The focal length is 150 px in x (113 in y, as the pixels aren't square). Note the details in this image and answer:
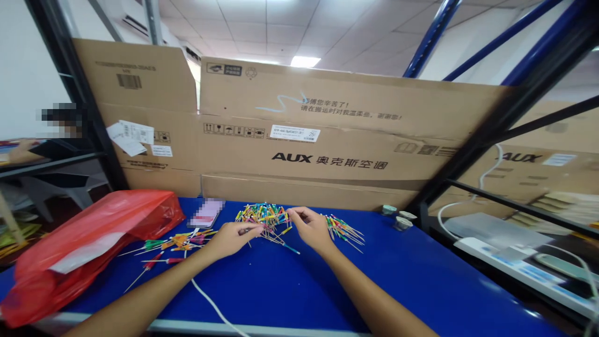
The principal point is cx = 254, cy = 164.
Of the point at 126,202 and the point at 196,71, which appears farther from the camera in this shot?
the point at 126,202

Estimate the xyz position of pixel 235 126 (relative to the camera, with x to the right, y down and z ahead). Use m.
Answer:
(-0.056, -0.151, 0.444)

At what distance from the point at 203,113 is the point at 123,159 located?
379 mm

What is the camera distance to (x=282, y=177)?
1.778ft

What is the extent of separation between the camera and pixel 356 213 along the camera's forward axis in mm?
604

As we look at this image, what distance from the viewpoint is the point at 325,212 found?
23.00 inches

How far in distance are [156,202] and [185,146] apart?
0.255 meters

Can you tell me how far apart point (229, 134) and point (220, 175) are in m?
0.198

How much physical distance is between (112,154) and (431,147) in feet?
3.476

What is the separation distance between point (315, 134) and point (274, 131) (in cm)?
12.6

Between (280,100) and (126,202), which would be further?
(126,202)

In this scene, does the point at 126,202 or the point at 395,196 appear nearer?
the point at 126,202

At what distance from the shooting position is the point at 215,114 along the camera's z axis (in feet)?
1.403

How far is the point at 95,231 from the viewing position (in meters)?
0.339

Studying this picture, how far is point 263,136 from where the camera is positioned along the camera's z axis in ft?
1.499

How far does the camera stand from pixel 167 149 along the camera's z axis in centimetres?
49.4

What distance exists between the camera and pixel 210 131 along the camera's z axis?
0.452 m

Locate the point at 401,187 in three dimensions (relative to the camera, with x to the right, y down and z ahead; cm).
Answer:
(56.5, 11.2, 57.3)

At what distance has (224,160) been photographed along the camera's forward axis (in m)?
0.512

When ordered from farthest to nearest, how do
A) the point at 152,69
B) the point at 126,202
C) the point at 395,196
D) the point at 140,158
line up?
the point at 395,196, the point at 140,158, the point at 126,202, the point at 152,69

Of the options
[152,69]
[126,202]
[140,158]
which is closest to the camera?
[152,69]

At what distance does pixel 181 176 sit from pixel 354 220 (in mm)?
675

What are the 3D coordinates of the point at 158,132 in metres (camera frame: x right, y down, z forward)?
(-0.297, -0.134, 0.463)
